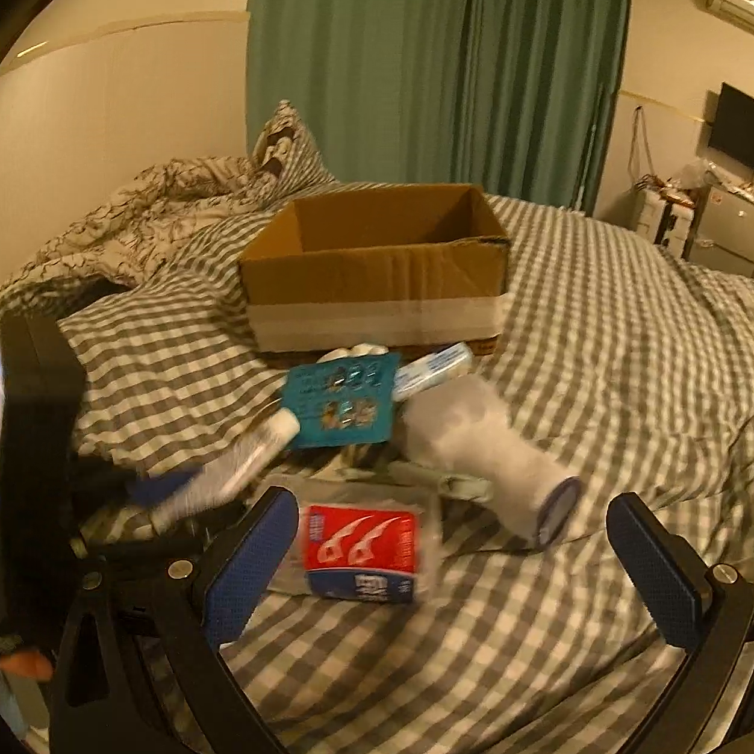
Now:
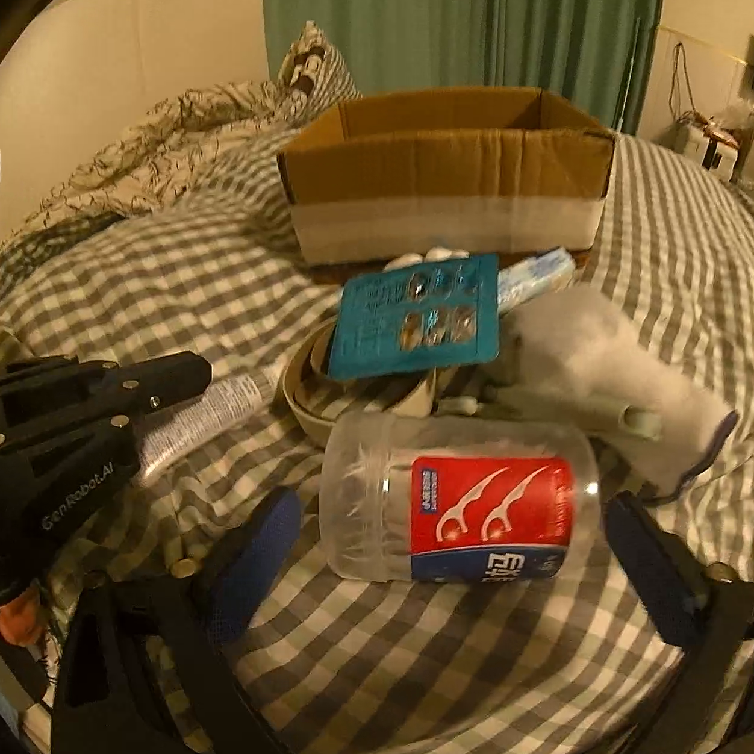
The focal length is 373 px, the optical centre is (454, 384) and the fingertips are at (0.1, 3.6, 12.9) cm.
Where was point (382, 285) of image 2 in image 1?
[313, 376]
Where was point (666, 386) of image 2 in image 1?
[513, 459]
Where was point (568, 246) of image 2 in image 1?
[472, 337]
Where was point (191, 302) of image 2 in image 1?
[168, 377]
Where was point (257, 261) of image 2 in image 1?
[221, 346]
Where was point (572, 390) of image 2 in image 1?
[439, 463]
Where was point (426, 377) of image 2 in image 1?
[341, 451]
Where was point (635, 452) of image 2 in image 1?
[499, 513]
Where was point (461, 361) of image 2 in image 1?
[362, 440]
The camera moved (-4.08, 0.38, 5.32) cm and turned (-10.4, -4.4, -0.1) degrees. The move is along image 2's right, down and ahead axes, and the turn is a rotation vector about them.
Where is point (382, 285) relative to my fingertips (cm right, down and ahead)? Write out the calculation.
In image 1: (313, 376)
Lens distortion: too large to triangulate
Depth ≈ 20.2 cm
Right of the camera ≈ -4.0 cm
Down from the camera ≈ -5.6 cm
Offset = (right, down, depth) − fingertips = (-4.0, -5.6, 20.2) − (0.1, 3.6, 12.9) = (-4.1, -9.2, 7.3) cm
Would closing now pinch that exact spot? no
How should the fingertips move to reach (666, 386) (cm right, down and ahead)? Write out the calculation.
In image 1: (513, 459)
Lens distortion: too large to triangulate
Depth ≈ 13.1 cm
Right of the camera ≈ 8.4 cm
Down from the camera ≈ 0.1 cm
Offset = (right, down, depth) − fingertips = (8.4, 0.1, 13.1) − (0.1, 3.6, 12.9) = (8.3, -3.5, 0.2) cm
Would closing now pinch that exact spot? no
